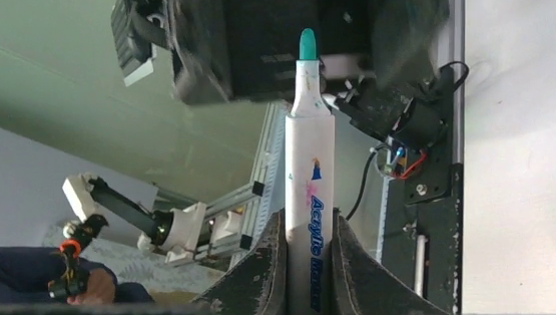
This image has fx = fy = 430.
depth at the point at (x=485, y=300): 16 in
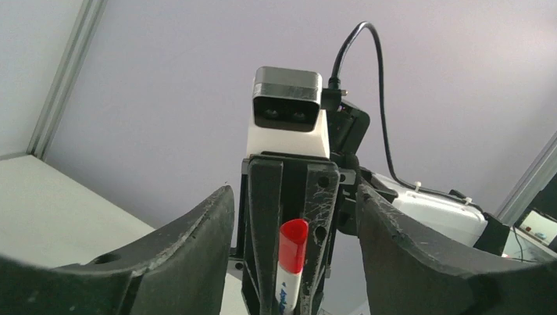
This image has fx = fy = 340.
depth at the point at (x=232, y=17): 29 in
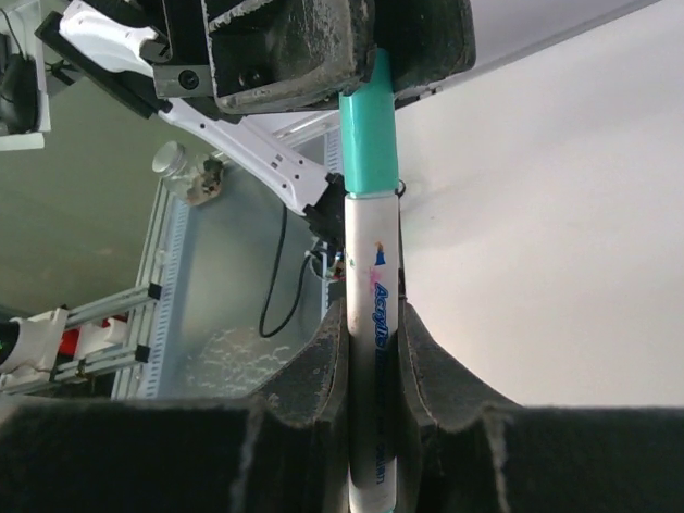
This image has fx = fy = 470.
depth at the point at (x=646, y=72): 22 in
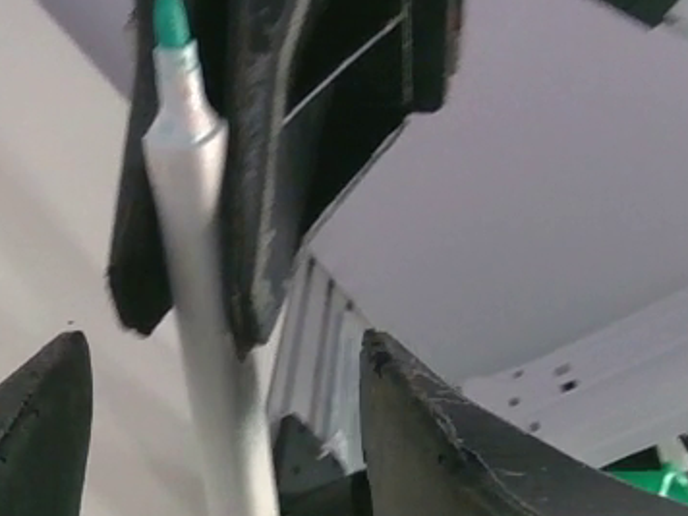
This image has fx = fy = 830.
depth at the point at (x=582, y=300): 32 in
